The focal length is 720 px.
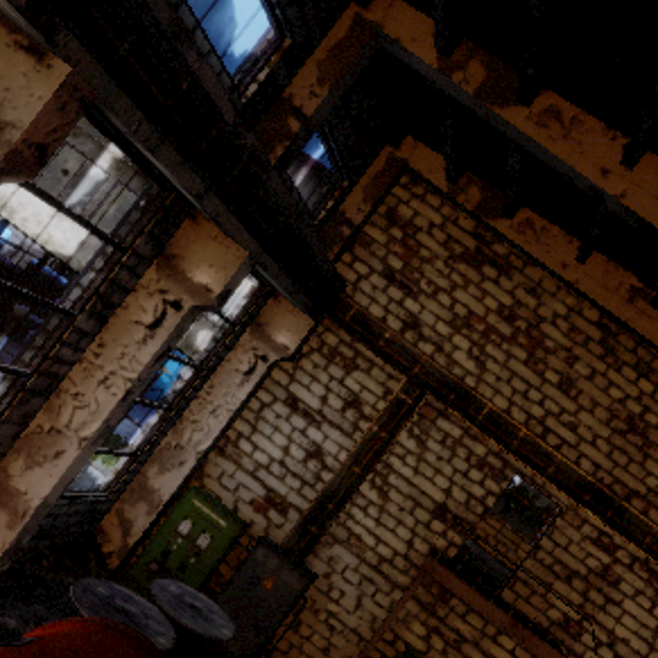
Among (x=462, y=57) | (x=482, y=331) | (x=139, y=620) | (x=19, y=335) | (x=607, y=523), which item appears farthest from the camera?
(x=19, y=335)

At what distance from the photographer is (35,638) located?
7.23 meters

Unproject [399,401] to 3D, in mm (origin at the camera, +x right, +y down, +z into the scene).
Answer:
(1456, 1516, 14515)

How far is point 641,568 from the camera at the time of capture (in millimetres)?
12934

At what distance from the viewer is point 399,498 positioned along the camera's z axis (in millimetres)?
14176

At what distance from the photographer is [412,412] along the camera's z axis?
1442 centimetres

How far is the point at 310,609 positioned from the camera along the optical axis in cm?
1404

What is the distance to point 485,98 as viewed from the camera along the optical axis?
1057 centimetres

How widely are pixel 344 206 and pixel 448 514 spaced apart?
650 cm

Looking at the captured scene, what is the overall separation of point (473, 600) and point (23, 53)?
33.2ft

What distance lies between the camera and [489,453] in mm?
14018

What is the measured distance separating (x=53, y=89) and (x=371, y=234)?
9.50 meters

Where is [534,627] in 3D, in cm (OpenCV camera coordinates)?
(391, 571, 1269)

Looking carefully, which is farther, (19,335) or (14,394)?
(19,335)

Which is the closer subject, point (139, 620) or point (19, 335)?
point (139, 620)

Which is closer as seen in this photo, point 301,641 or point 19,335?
point 301,641

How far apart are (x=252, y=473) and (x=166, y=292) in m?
5.31

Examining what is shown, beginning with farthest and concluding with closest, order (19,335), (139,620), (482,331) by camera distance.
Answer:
1. (19,335)
2. (482,331)
3. (139,620)

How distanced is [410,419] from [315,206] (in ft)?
14.8

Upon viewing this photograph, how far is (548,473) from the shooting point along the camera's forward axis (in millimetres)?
13620

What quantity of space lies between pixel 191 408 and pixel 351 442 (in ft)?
10.6

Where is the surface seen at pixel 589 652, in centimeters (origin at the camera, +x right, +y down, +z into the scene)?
(507, 634, 1279)

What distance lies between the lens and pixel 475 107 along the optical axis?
10834mm
